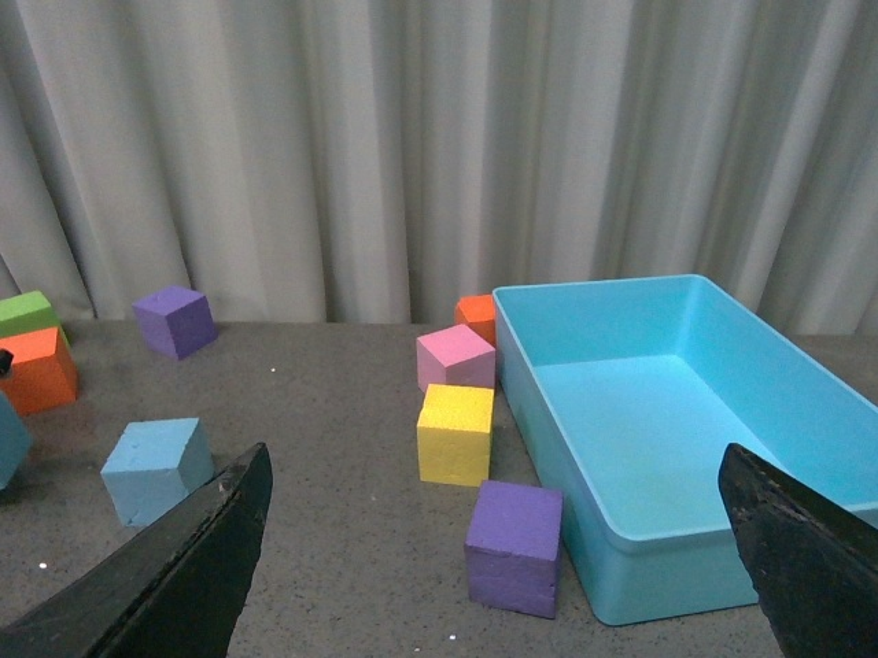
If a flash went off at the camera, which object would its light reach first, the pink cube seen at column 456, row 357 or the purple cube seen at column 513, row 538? the purple cube
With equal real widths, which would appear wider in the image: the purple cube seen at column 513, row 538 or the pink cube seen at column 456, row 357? the purple cube
